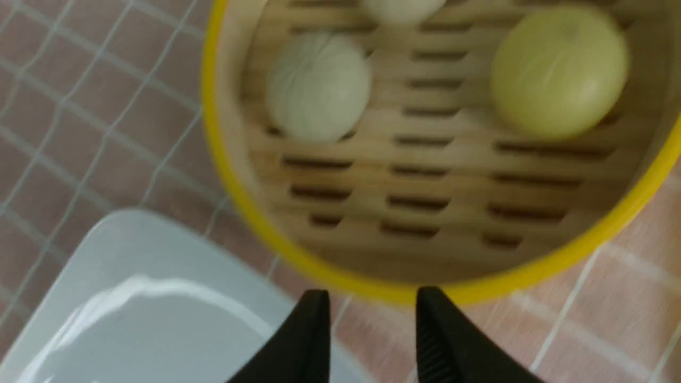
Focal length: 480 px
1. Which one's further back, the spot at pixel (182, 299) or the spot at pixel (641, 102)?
The spot at pixel (182, 299) is farther.
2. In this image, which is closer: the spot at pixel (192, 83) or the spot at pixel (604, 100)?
That's the spot at pixel (604, 100).
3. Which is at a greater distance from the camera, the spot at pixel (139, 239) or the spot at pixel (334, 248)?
I think the spot at pixel (139, 239).
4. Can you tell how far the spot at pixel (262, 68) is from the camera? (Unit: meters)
The depth is 0.256 m.
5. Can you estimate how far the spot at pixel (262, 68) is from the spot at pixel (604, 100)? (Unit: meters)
Around 0.164 m, point to point.
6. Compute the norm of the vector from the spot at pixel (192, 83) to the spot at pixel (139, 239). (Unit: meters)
Around 0.112 m, point to point.
